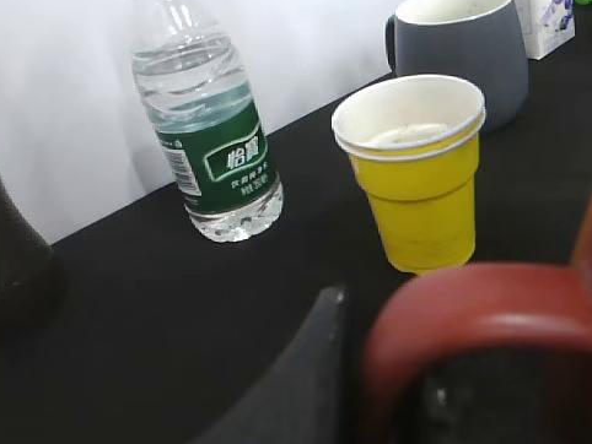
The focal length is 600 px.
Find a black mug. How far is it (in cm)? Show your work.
Pixel: (463, 37)
Opposite edges: (395, 65), (525, 53)
Size in pixels = sqrt((525 - 395)**2 + (65 - 53)**2) = 131 px
Real size ~ 9.0 cm
Depth = focal length * real size / size in pixels = 600 * 9.0 / 131 = 41.2 cm
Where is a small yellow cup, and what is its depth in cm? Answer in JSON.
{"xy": [419, 173], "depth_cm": 26.9}
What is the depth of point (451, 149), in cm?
26.6
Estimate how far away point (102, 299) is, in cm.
34.5
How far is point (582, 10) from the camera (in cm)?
59.1
